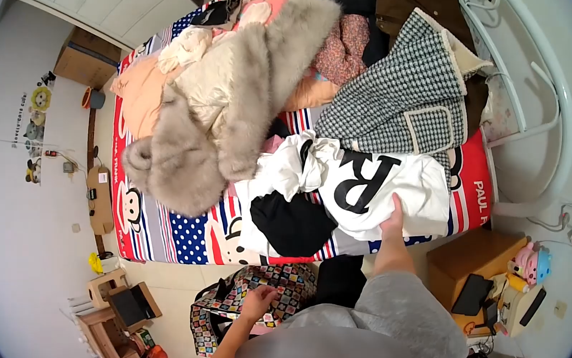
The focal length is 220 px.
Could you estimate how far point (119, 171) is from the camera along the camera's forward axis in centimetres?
111.8

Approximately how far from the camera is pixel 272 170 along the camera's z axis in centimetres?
65.8

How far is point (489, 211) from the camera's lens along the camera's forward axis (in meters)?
0.577

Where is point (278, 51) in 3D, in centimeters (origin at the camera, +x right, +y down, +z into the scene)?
(-2.5, -39.3, 60.3)

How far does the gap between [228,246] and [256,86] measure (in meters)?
0.618

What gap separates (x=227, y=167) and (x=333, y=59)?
0.506 m

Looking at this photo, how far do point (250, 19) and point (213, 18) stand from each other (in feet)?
0.756

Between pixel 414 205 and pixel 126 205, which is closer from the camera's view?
pixel 414 205

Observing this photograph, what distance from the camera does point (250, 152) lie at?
73.7cm

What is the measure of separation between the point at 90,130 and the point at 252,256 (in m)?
2.952

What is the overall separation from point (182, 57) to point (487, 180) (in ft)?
4.296

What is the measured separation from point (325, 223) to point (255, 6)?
33.47 inches

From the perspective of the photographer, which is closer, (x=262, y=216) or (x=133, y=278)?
(x=262, y=216)

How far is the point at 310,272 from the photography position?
1.112 meters

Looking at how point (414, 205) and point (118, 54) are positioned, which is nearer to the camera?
point (414, 205)

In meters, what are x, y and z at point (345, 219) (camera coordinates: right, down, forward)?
(0.178, 0.120, 0.632)

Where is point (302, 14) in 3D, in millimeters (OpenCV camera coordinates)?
(47, -478, 514)

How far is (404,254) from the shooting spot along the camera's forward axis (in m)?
0.384

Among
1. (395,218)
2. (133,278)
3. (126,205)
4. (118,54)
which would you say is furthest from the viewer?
(118,54)

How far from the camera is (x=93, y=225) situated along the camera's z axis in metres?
1.819

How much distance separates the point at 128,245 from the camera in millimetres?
1067

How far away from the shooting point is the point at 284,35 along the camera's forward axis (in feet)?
1.873

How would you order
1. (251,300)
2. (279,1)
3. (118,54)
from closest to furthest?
(251,300) < (279,1) < (118,54)
